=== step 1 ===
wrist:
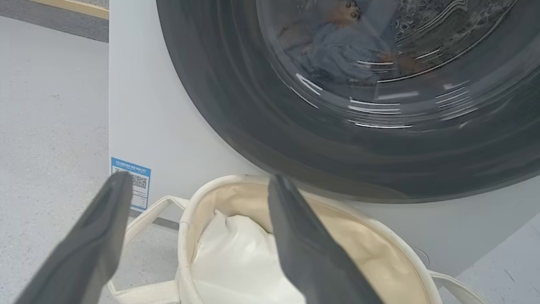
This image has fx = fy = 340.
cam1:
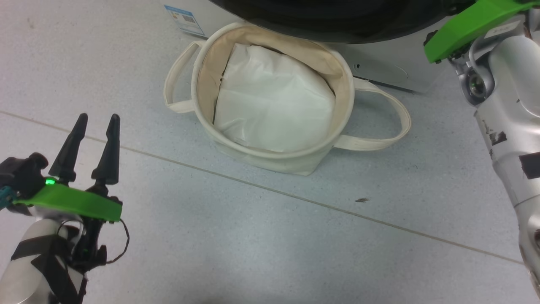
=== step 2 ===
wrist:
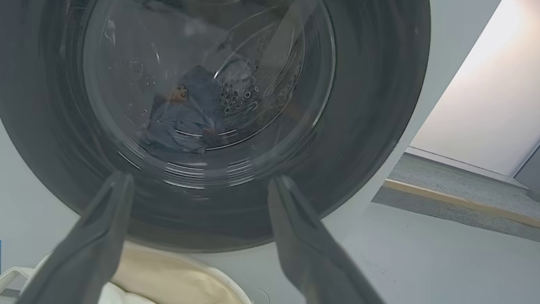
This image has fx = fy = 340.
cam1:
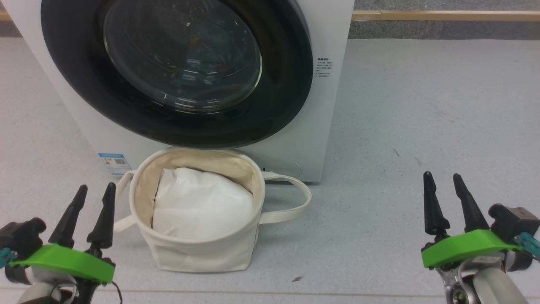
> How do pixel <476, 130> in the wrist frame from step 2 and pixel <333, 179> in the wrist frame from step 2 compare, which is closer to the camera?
Pixel <333, 179> in the wrist frame from step 2
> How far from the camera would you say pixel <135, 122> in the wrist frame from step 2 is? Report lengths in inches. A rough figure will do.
18 in
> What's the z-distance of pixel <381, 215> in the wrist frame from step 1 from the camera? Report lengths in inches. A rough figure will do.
21 in
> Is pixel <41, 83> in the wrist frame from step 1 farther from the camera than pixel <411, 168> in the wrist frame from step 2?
No
